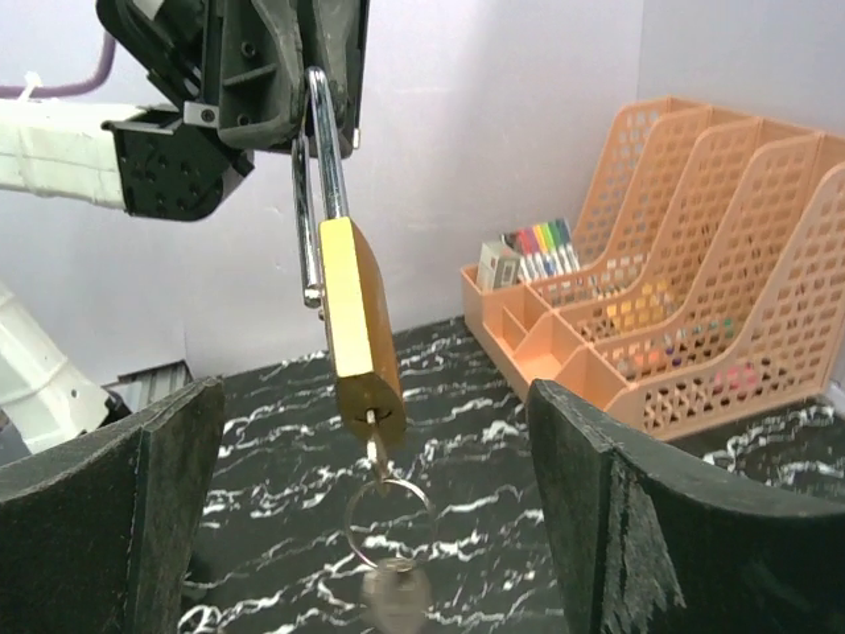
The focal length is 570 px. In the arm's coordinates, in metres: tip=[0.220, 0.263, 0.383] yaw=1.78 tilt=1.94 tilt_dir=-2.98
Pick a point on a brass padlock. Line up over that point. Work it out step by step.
Brass padlock: pixel (358, 322)
Going straight down, the gripper lands at: (373, 390)
Offset right in the picture ~ 0.000 m
Offset up in the picture ~ -0.004 m
Picture right, in the arm's axes = (cos(yaw), sin(yaw)) = (cos(1.78), sin(1.78)) = (-0.208, 0.978)
Picture up, in the arm's axes = (-sin(yaw), cos(yaw)) = (-0.978, -0.208)
Move = offset right * picture right + offset up * picture up = 0.000 * (-0.208, 0.978) + (-0.004) * (-0.978, -0.208) = (0.004, 0.001) m
Target = tip + move = (0.220, 0.263) + (0.004, 0.001) = (0.224, 0.264) m
Length of the move = sqrt(0.004**2 + 0.001**2) = 0.004 m
Lined up before moving (within 0.02 m)? 0.004 < 0.02, so yes
